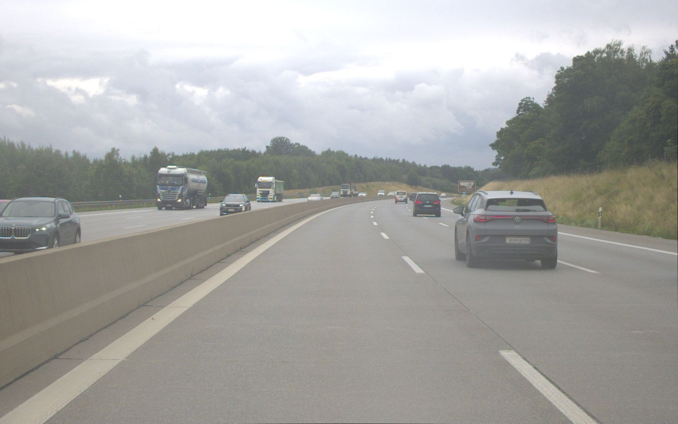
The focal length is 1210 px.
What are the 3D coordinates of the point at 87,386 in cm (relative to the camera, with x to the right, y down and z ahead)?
(-195, 139, 946)

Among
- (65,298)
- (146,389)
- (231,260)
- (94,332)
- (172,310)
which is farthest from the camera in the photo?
(231,260)

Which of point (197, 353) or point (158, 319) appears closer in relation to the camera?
point (197, 353)

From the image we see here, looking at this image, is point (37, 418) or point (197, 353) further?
point (197, 353)

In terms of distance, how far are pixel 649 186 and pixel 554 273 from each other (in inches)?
2138

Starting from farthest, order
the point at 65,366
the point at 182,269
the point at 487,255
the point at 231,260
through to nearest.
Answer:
the point at 231,260 → the point at 487,255 → the point at 182,269 → the point at 65,366

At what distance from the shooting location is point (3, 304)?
9.42 m

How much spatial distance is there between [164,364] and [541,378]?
3268mm

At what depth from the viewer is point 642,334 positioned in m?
13.6

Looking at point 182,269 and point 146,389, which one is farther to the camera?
point 182,269

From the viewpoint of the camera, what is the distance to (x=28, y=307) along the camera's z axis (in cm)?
1009

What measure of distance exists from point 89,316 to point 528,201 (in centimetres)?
1255

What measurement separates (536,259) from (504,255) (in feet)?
2.02

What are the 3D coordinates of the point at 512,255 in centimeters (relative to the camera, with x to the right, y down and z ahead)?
(331, 90, 2283)

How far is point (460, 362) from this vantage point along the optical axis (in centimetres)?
1110

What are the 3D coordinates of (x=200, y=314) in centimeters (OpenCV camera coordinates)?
(-168, 130, 1487)

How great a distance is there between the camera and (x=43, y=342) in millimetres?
10251

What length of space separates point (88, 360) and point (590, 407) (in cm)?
449

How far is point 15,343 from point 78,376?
61 cm

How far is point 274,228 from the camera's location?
41467 mm

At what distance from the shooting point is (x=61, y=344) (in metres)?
10.8

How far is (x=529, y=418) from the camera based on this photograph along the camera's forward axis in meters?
8.33

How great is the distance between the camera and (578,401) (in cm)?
913
